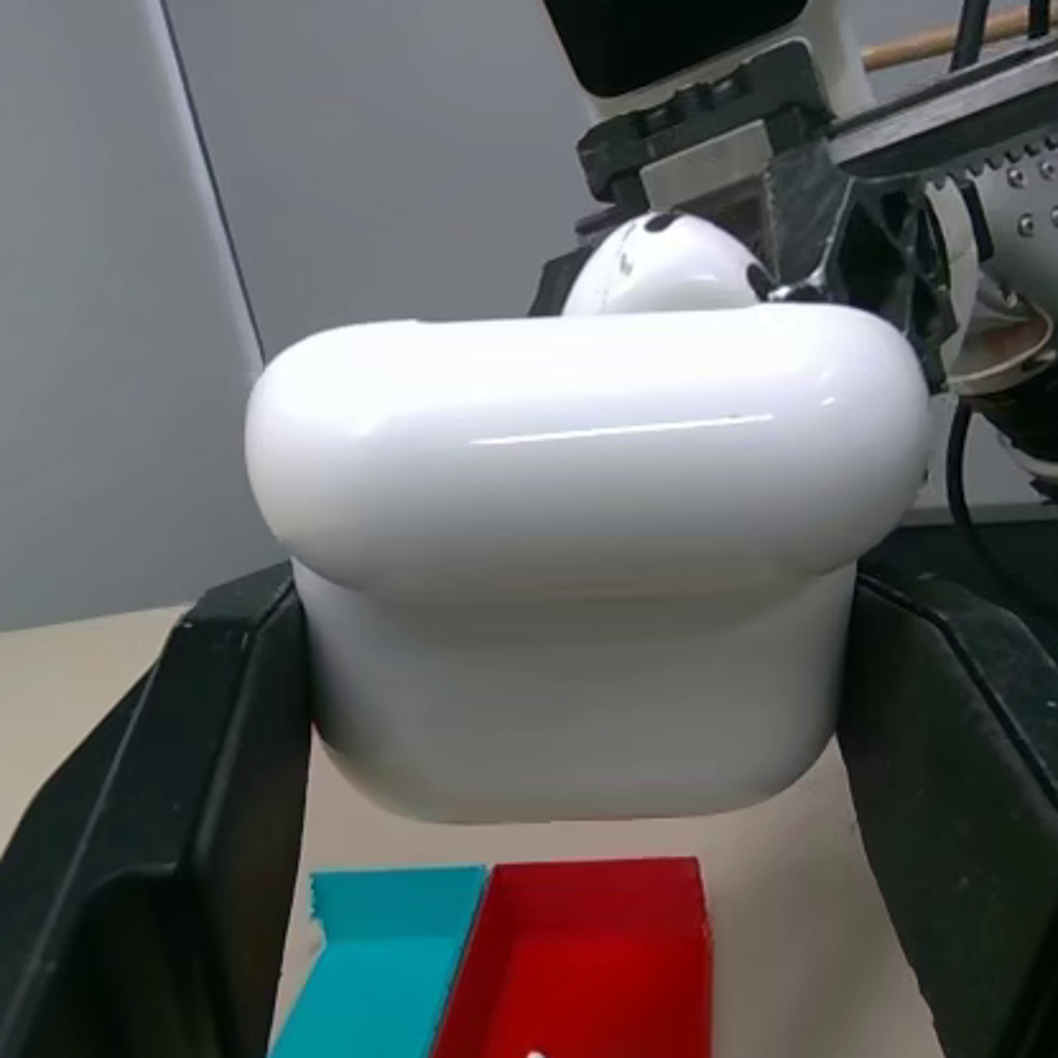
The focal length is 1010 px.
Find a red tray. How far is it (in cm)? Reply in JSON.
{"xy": [585, 970], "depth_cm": 32.9}
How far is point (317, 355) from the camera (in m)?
0.075
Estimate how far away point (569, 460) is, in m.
0.070
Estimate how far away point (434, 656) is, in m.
0.087
